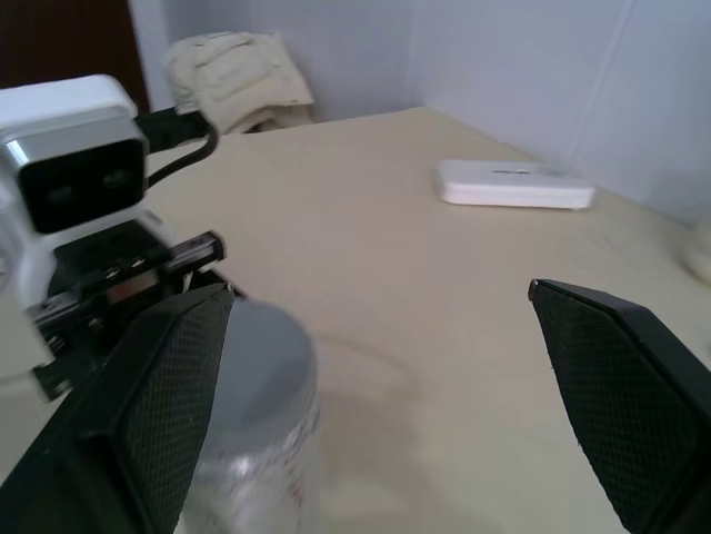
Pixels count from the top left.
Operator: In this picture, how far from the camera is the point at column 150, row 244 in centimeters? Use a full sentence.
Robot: As far as I can tell, the point at column 150, row 244 is 16.8 centimeters from the camera.
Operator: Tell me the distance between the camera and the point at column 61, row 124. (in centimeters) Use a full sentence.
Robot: The distance between the lens and the point at column 61, row 124 is 13.7 centimeters.
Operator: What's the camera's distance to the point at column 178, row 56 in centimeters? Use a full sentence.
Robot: The z-distance from the camera to the point at column 178, row 56 is 124.4 centimeters.
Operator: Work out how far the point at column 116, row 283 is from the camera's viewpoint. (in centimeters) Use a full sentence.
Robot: From the lens, the point at column 116, row 283 is about 15.2 centimeters away.
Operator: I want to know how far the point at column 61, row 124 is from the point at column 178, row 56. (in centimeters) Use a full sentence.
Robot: The 3D distance between the point at column 61, row 124 and the point at column 178, row 56 comes to 129.0 centimeters.
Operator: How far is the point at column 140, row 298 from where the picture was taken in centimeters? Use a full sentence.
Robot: The picture puts the point at column 140, row 298 at a depth of 16.2 centimeters.
